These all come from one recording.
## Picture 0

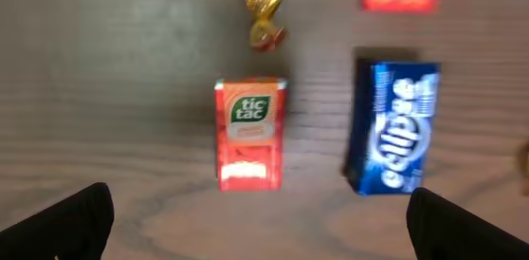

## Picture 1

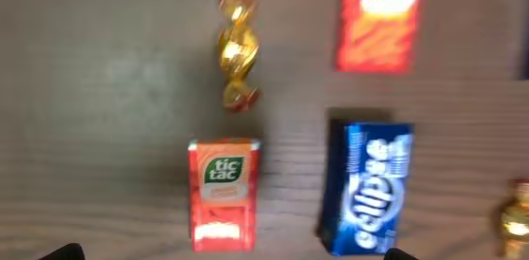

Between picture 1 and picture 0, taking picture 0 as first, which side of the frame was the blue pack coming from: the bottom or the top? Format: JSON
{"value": "the top"}
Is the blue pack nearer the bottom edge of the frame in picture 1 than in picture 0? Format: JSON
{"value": "yes"}
